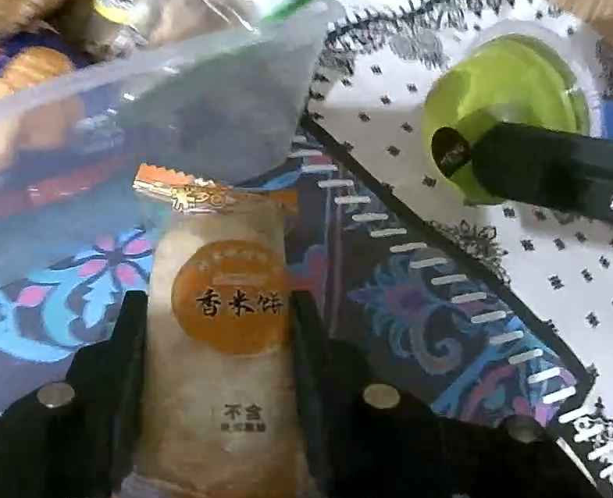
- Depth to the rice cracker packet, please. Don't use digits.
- Ten centimetres.
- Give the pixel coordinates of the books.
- Not found.
